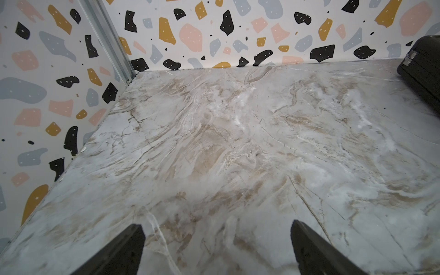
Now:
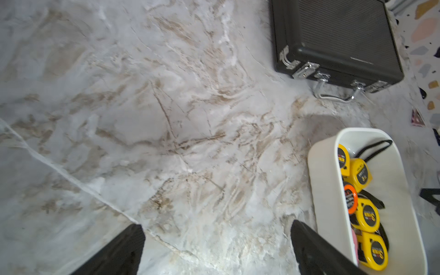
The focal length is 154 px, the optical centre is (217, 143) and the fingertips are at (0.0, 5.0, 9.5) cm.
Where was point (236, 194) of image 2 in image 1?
out of view
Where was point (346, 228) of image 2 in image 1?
out of view
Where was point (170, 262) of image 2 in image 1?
out of view
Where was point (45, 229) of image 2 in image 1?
out of view
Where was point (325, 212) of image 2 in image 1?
out of view
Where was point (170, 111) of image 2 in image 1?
[323, 217]
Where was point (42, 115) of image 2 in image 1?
[186, 214]
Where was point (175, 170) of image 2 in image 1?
out of view
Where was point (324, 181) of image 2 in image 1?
out of view
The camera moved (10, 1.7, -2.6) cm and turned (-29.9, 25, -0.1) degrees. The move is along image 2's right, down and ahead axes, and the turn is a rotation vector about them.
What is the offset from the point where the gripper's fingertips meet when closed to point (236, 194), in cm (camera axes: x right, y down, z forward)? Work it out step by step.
Match in image 1: out of view, so can't triangulate
Depth by eye: about 24.1 cm
Right of the camera: about 2.9 cm
Down from the camera: about 7.6 cm
From the fingertips = (right, down, depth) - fingertips = (2.9, 7.6, 24.1) - (0.0, 5.0, 9.5) = (2.9, 2.6, 14.6) cm
Between the fingers? no
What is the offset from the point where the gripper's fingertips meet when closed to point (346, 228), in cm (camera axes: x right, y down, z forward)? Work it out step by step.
Match in image 1: out of view, so can't triangulate
Depth by eye: about 21.8 cm
Right of the camera: about 18.3 cm
Down from the camera: about 11.3 cm
From the fingertips = (right, down, depth) - fingertips = (18.3, 11.3, 21.8) - (0.0, 5.0, 9.5) = (18.3, 6.3, 12.3) cm
Between the fingers? no
